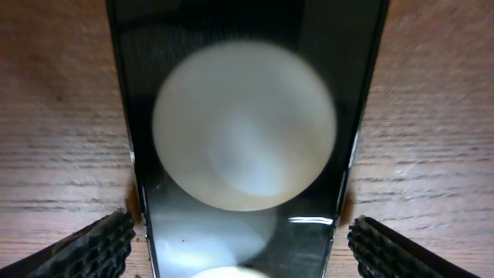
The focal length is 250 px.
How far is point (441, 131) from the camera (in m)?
0.086
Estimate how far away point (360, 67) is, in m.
0.073
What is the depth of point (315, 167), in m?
0.084
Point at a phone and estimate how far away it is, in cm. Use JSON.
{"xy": [273, 240], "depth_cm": 9.9}
